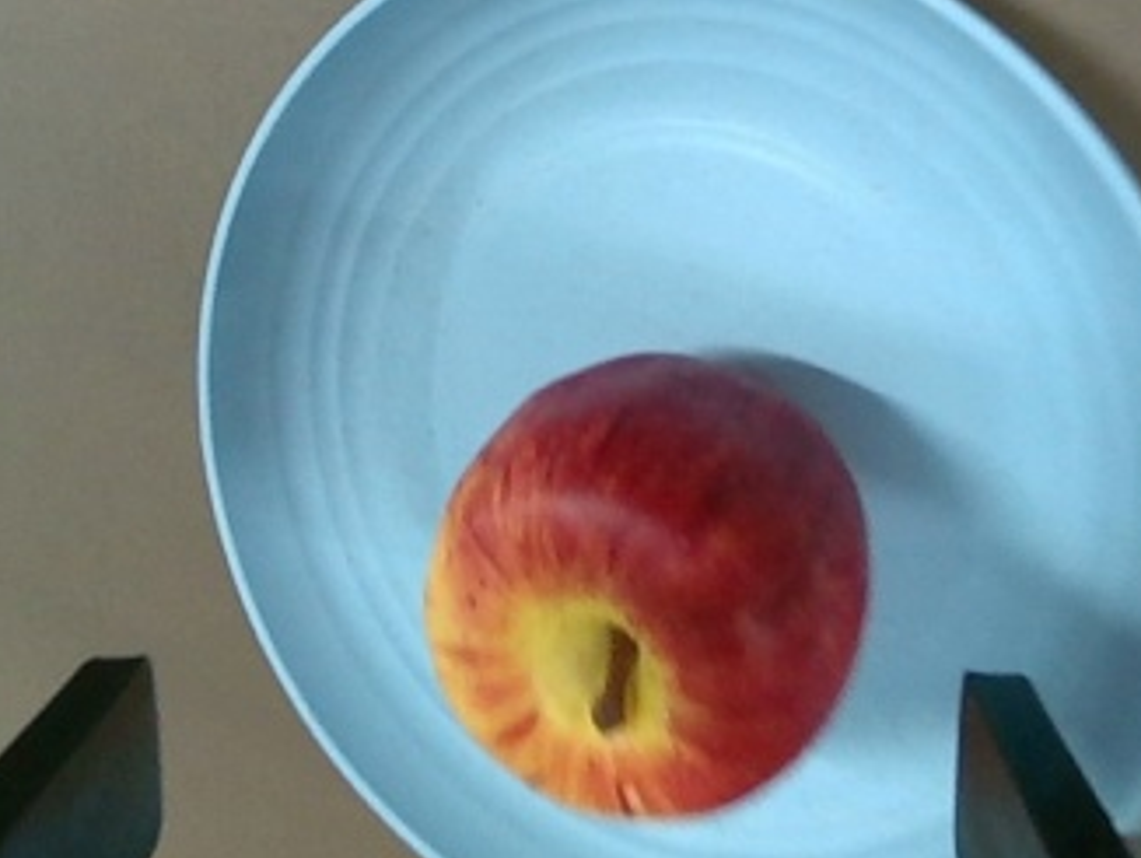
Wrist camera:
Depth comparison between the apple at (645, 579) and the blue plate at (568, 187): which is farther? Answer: The blue plate sits farther back.
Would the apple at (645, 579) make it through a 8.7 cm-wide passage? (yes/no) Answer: Yes
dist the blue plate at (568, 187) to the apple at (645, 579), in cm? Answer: 8.8 cm or so.
